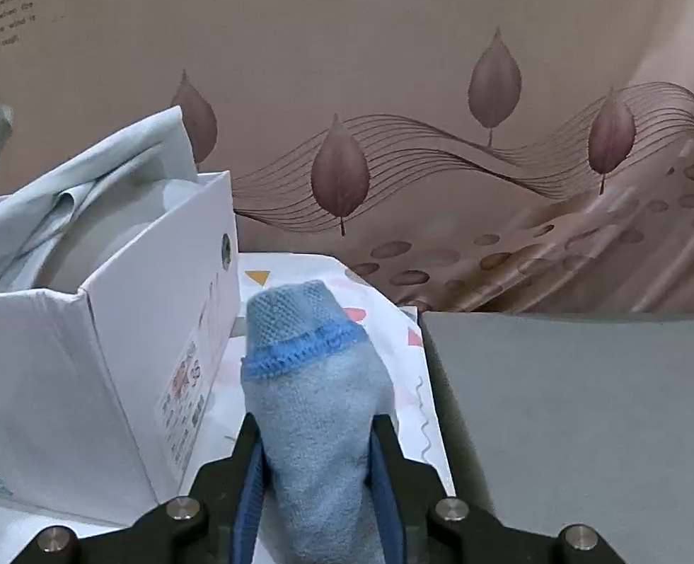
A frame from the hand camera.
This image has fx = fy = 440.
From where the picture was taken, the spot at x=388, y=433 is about 10.6 cm away.
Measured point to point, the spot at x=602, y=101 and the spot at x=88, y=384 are 47.2 cm apart.
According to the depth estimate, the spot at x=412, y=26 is 34.0 cm from the camera.
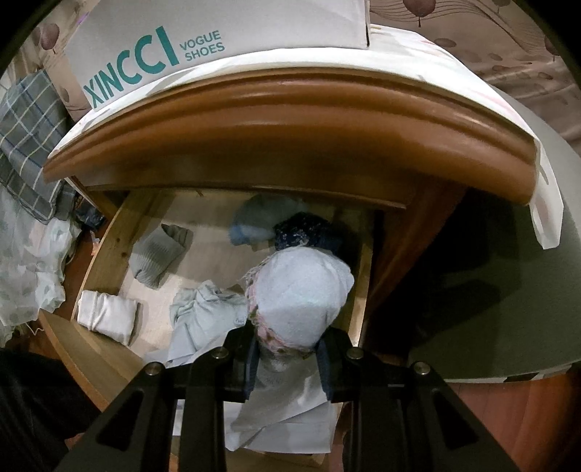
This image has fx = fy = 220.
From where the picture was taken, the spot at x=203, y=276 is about 28.0 cm away.
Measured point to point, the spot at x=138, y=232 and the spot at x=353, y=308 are 35.1 cm apart.
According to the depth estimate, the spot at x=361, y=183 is 11.9 cm from the camera.
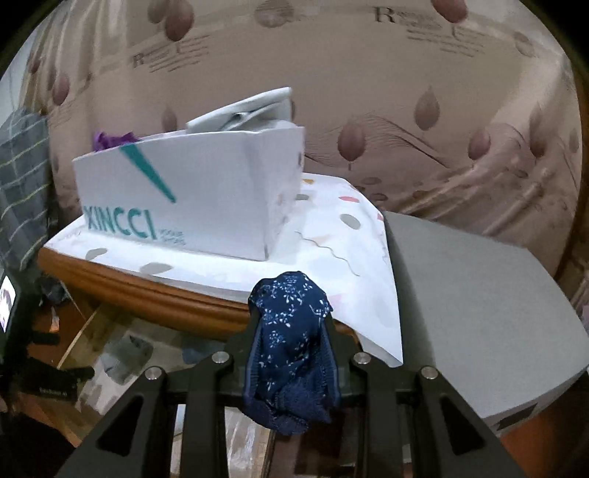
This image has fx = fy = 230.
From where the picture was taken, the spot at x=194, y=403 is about 5.1 cm away.
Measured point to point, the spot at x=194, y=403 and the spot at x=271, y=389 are 4.2 cm apart.
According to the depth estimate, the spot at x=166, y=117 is 43.5 cm from the camera.
